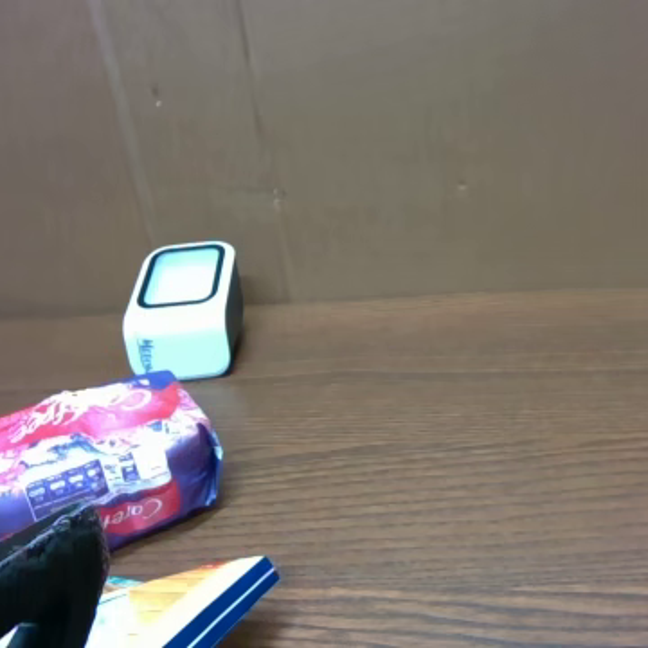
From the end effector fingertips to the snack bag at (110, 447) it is 277 mm.
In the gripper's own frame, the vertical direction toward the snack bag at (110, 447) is down.
